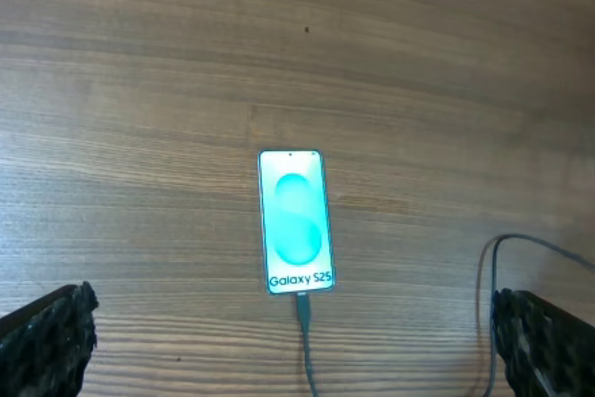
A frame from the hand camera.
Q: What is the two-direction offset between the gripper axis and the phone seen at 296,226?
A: Left 0.6 centimetres / down 19.1 centimetres
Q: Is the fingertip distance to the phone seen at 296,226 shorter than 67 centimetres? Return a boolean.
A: True
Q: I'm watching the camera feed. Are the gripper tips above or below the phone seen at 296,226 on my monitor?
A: Below
